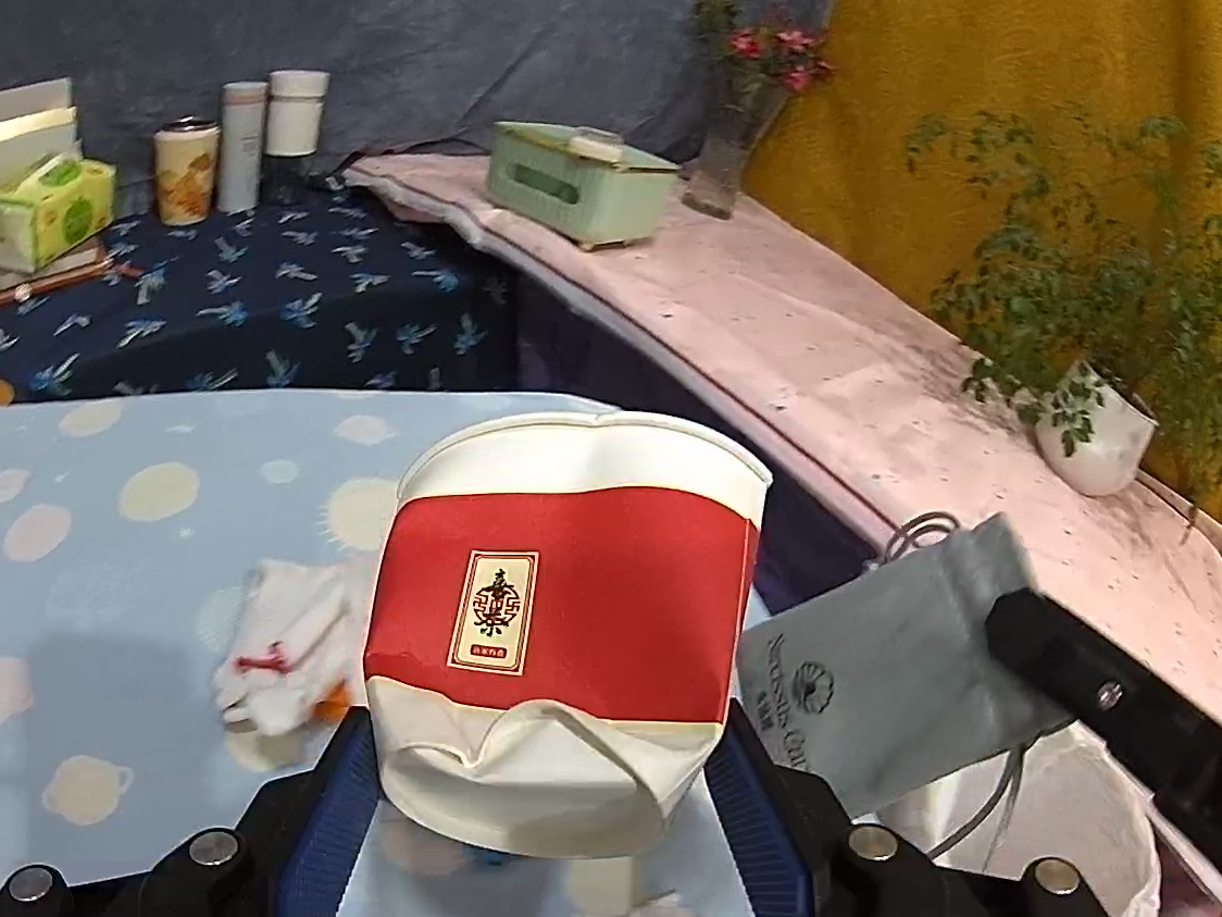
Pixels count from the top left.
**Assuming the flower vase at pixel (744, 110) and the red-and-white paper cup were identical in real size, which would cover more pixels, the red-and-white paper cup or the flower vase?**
The red-and-white paper cup.

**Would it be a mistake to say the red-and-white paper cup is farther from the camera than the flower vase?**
Yes.

